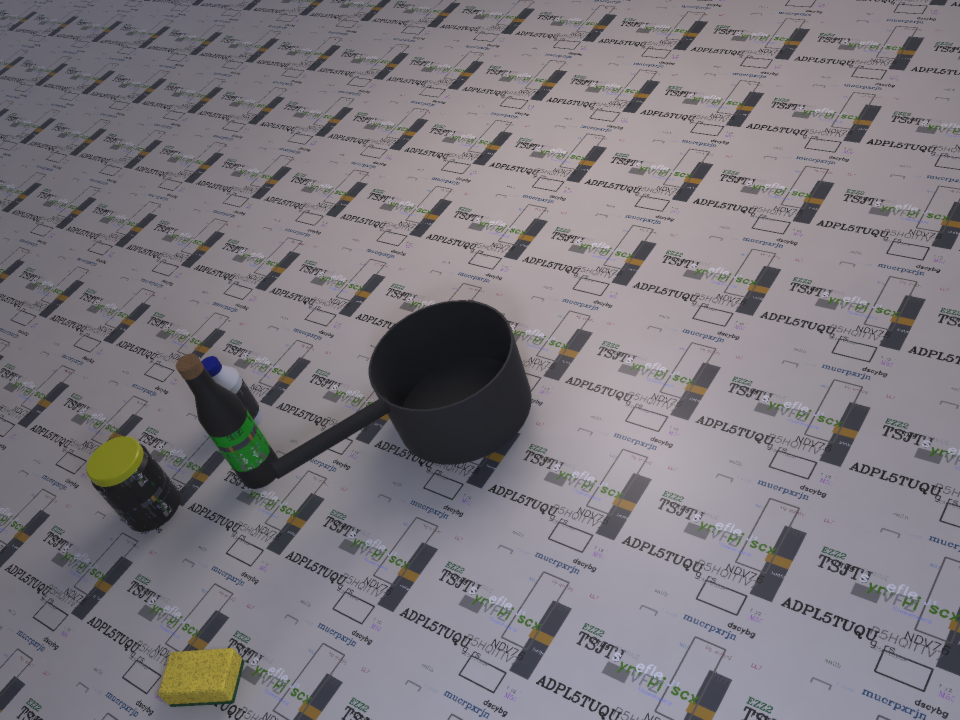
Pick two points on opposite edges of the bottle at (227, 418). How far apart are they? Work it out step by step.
Physical size: about 5.7 cm
Edge pixels: (207, 432), (244, 408)
Size in pixels = sqrt((244 - 207)^2 + (432 - 408)^2) = 44 px
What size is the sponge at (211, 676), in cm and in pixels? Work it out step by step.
Physical size: about 9.3 cm
Edge pixels: (162, 679), (240, 675)
Size in pixels = sqrt((240 - 162)^2 + (679 - 675)^2) = 78 px
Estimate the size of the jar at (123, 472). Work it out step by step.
Physical size: about 13.8 cm
Edge pixels: (102, 445), (164, 523)
Size in pixels = sqrt((164 - 102)^2 + (523 - 445)^2) = 100 px
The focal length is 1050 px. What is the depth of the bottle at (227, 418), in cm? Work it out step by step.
Distance = focal length * physical size / size in pixels = 1050 * 5.7 / 44 = 136.0 cm
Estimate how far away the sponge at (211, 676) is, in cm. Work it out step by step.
Distance = focal length * physical size / size in pixels = 1050 * 9.3 / 78 = 125.2 cm
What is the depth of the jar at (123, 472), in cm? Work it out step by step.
Distance = focal length * physical size / size in pixels = 1050 * 13.8 / 100 = 144.9 cm
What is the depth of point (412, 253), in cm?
174.4
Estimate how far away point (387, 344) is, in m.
1.45
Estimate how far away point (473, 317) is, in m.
1.46
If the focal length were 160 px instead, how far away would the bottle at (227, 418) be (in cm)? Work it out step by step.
Distance = focal length * physical size / size in pixels = 160 * 5.7 / 44 = 20.7 cm
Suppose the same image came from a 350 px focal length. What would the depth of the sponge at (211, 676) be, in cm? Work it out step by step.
Distance = focal length * physical size / size in pixels = 350 * 9.3 / 78 = 41.7 cm
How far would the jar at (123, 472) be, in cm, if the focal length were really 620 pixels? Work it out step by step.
Distance = focal length * physical size / size in pixels = 620 * 13.8 / 100 = 85.6 cm
